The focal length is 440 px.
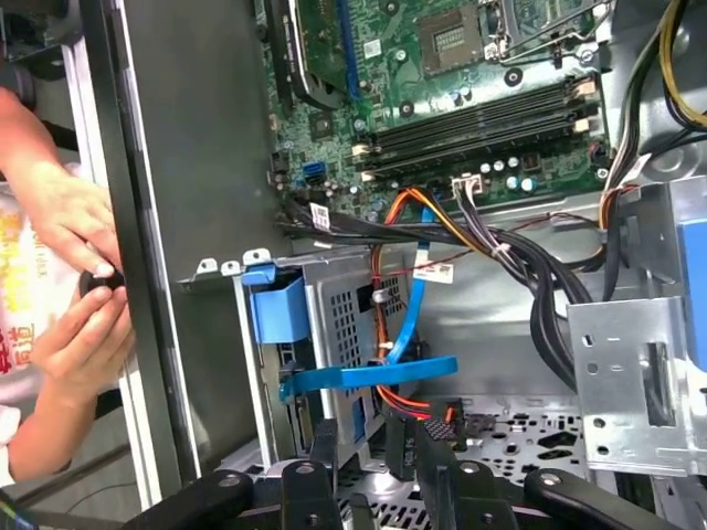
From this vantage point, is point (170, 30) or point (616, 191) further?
point (170, 30)

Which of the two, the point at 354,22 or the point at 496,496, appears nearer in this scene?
the point at 496,496

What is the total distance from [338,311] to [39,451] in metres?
0.60

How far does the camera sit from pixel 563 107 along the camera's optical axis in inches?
10.61

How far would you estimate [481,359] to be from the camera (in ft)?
1.08

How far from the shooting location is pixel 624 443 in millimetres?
151

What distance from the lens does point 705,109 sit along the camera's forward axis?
0.819ft

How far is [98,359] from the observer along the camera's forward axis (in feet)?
1.49

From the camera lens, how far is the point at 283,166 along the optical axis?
1.189 ft

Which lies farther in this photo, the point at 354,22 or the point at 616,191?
the point at 354,22

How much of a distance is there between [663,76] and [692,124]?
30mm

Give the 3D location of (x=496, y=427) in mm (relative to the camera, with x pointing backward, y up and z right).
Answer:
(-295, -107, 98)

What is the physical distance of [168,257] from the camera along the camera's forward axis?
0.24 meters

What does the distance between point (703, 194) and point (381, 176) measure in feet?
0.70

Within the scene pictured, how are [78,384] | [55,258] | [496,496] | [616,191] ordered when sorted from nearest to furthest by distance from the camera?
1. [496,496]
2. [616,191]
3. [78,384]
4. [55,258]

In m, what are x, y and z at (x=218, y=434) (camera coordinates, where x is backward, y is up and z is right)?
(-0.265, -0.100, -0.081)

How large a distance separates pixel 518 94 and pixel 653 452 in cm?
22.0

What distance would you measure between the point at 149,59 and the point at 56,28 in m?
0.38

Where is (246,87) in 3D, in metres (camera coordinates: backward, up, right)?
(-0.349, 0.146, -0.083)

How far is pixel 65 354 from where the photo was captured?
43.5 cm

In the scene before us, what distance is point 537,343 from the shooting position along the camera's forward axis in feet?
0.66

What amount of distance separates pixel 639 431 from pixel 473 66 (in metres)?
0.24

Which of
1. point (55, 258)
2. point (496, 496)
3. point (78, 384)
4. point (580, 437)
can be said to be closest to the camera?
point (496, 496)
